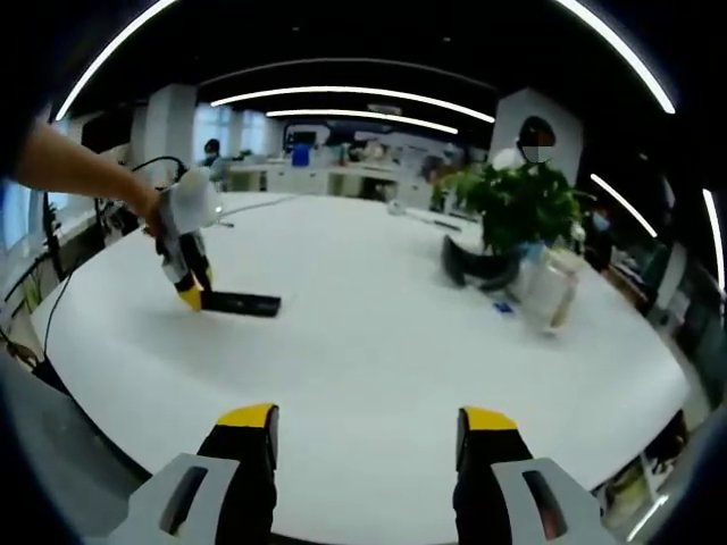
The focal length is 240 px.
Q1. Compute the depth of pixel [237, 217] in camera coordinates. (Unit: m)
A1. 0.707 m

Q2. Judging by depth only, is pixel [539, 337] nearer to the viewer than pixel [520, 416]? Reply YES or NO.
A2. NO

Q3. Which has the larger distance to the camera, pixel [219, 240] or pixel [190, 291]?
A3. pixel [219, 240]

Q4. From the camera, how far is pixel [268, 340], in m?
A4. 0.287 m

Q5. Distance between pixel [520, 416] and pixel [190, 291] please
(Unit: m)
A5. 0.470 m

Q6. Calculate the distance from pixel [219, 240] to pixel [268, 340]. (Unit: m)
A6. 0.410 m

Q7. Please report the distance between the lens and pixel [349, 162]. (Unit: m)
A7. 3.247 m

